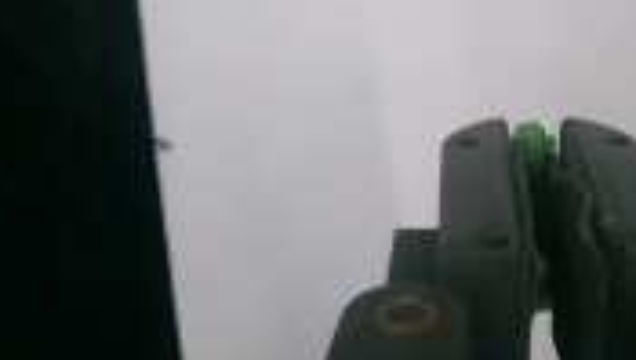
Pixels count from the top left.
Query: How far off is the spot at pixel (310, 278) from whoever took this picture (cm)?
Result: About 16.7 cm.
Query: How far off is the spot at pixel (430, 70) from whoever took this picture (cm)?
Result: About 16.6 cm.
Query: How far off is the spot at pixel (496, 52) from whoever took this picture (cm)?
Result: About 16.4 cm.
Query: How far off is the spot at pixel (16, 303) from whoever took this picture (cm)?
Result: About 25.9 cm.
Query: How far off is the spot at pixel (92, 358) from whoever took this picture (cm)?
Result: About 25.9 cm.
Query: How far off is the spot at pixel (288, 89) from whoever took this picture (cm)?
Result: About 17.1 cm.
